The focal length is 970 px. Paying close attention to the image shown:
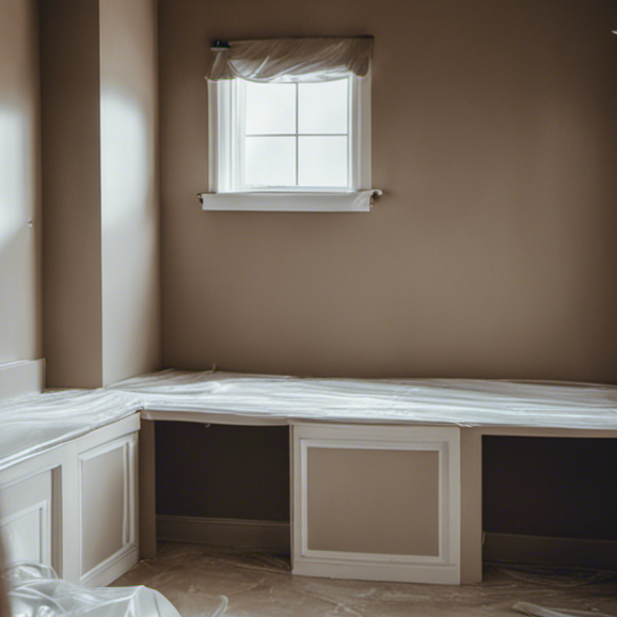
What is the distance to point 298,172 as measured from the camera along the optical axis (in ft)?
15.5

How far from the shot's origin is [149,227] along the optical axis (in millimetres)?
4781

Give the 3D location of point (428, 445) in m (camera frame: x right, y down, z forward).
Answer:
(0.47, 0.53, 3.76)

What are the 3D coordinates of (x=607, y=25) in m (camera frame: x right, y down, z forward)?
(1.34, -1.27, 4.30)

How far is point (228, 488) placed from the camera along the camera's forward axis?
4.62 meters

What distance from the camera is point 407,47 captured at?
4.54 m

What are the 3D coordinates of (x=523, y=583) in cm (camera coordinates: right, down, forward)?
(88, 113, 395)

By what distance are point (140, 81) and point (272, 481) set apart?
2022mm

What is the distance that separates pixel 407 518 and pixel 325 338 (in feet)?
3.67

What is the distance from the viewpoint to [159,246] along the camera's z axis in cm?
489

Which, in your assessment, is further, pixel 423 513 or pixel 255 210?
pixel 255 210

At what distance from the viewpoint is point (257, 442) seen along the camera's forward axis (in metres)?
4.60

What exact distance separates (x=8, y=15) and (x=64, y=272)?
1131 mm

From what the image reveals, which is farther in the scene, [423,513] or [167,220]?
[167,220]

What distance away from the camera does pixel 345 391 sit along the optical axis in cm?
426

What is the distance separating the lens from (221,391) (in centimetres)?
425

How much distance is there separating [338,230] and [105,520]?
171 cm

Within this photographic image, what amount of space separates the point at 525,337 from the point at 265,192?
55.6 inches

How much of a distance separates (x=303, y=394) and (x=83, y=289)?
3.64 ft

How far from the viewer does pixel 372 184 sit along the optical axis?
4590mm
